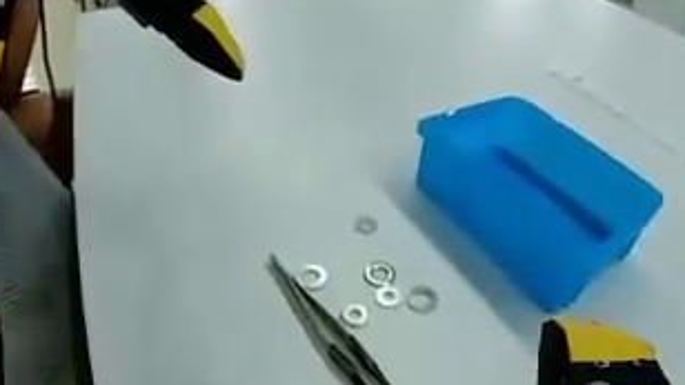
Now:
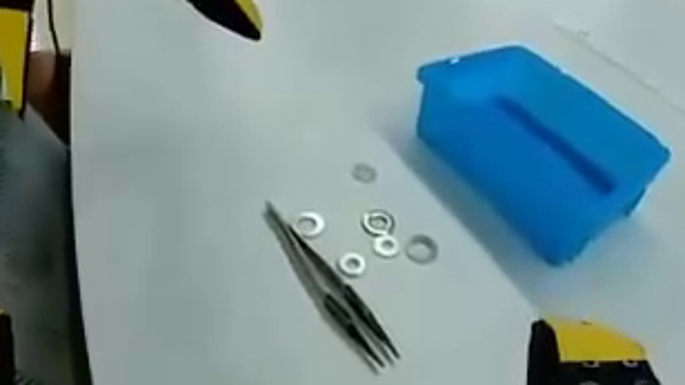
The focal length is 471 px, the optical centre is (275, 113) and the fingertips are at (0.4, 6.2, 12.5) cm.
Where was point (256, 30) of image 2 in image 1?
[238, 70]
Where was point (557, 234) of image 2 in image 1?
[552, 282]
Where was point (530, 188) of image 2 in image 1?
[527, 238]
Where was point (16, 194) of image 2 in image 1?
[19, 235]
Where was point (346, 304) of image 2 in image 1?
[350, 353]
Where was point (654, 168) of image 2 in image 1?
[648, 212]
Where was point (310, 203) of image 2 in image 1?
[313, 255]
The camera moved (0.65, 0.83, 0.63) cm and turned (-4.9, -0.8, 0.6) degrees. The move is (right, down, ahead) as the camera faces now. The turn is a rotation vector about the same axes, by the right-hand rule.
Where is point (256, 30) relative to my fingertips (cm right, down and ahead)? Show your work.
Match in image 1: (238, 70)
Lens distortion: too large to triangulate
Estimated depth ≈ 27.9 cm
Right of the camera = (x − centre x) × depth ÷ focal length = (256 − 275) × 27.9 ÷ 471 = -1.1 cm
Down from the camera = (y − centre y) × depth ÷ focal length = (30 − 113) × 27.9 ÷ 471 = -4.9 cm
Offset = (right, down, depth) − fingertips = (-1.1, -4.9, 27.9) − (0.4, 6.2, 12.5) = (-1.5, -11.1, 15.4) cm
If I closed now, would that point be between the fingertips? no
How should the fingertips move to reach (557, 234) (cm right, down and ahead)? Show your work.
Match in image 1: (552, 282)
Lens distortion: too large to triangulate
Estimated depth ≈ 23.2 cm
Right of the camera ≈ 16.3 cm
Down from the camera ≈ 7.0 cm
Offset = (right, down, depth) − fingertips = (16.3, 7.0, 23.2) − (0.4, 6.2, 12.5) = (15.9, 0.8, 10.7) cm
If I closed now, would that point be between the fingertips? no
